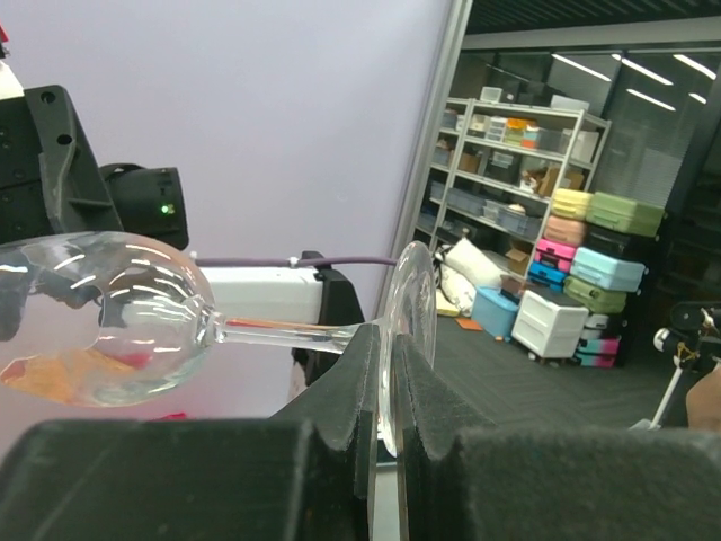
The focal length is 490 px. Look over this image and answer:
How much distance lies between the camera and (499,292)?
3.960 metres

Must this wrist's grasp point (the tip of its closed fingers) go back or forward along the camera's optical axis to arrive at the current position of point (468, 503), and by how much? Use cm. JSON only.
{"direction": "back", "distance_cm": 11.8}

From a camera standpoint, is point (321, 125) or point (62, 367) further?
point (321, 125)

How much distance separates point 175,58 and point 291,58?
0.158 metres

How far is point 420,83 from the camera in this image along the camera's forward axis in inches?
31.89

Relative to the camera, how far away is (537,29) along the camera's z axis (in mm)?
4359

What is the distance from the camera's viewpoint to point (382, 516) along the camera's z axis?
30.89 inches

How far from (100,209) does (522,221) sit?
13.694 feet

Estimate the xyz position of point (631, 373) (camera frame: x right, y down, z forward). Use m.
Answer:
(2.080, 0.791, 3.590)

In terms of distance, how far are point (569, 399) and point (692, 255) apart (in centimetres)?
175.8

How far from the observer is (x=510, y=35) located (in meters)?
4.520

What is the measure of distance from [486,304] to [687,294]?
162.9cm

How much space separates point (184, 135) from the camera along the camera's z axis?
689 millimetres

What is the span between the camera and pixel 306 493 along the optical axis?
37mm

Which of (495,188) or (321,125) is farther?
(495,188)

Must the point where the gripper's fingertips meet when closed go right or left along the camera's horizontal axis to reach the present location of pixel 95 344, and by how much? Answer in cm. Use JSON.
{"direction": "left", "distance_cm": 9.8}

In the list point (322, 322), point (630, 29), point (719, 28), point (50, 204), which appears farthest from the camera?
point (630, 29)

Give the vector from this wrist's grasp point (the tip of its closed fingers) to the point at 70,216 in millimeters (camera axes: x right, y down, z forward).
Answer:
(-157, -48, 109)

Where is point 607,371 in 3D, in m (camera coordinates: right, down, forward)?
(1.876, 0.764, 3.562)

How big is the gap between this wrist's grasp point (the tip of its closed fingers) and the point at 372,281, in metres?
0.728

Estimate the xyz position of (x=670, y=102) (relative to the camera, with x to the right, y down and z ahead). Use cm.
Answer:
(249.7, -135.6, 375.1)

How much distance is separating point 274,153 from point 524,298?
3.170 meters

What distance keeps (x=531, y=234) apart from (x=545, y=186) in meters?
0.438

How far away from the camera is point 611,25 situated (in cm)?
392.3

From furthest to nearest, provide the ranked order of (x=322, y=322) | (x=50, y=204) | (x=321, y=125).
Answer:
(x=321, y=125)
(x=322, y=322)
(x=50, y=204)

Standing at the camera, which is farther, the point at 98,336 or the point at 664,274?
the point at 664,274

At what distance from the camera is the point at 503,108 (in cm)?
437.6
